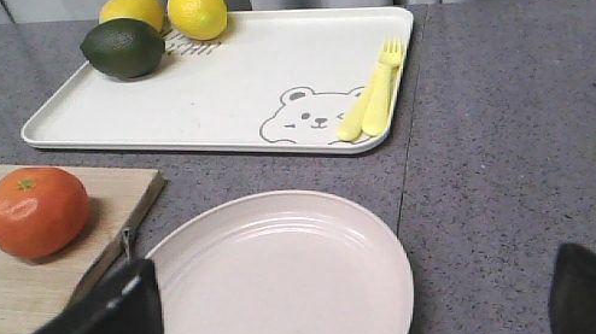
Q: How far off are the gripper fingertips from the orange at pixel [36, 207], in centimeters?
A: Distance from the claw tips to the orange at pixel [36, 207] is estimated at 39 cm.
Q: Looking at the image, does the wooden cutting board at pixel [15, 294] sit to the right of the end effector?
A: No.
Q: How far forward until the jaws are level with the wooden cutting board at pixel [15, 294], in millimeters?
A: The wooden cutting board at pixel [15, 294] lies ahead of the gripper tips, along the gripper axis, by 262 mm.
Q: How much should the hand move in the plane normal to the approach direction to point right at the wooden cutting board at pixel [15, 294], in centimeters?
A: In the tool frame, pointing the fingers straight at the wooden cutting board at pixel [15, 294] calls for a shift of 25 cm to the left and 19 cm down.
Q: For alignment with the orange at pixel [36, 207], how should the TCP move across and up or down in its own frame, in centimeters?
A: Aligning the claw with the orange at pixel [36, 207] in gripper coordinates takes 23 cm to the left and 13 cm down.
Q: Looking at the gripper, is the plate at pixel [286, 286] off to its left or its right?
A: To center on the plate at pixel [286, 286], the arm must translate left.
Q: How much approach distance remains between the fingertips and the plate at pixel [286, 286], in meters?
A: In the gripper's forward direction, the gap from the tips to the plate at pixel [286, 286] measures 0.25 m.
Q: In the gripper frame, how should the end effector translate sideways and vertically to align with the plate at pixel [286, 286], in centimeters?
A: In the gripper's own frame, pointing the fingers straight at the plate at pixel [286, 286] calls for a shift of 5 cm to the left and 18 cm down.
